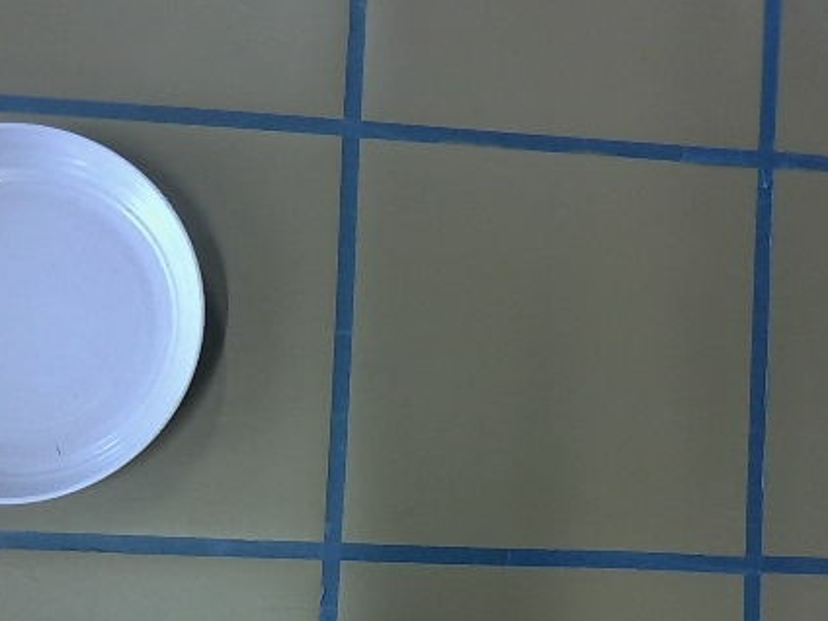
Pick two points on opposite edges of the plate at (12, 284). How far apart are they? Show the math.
Actual size ≈ 19.7 cm
Edges: (11, 124), (11, 502)
Size in pixels = 502 − 124 = 378 px
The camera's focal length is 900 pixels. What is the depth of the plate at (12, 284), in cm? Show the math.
Distance = focal length × actual size ÷ size in pixels = 900 × 19.7 ÷ 378 = 46.9 cm
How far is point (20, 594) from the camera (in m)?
0.480
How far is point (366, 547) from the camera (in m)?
0.497
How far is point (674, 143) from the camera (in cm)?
52.4
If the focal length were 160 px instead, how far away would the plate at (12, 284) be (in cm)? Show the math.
Distance = focal length × actual size ÷ size in pixels = 160 × 19.7 ÷ 378 = 8.3 cm
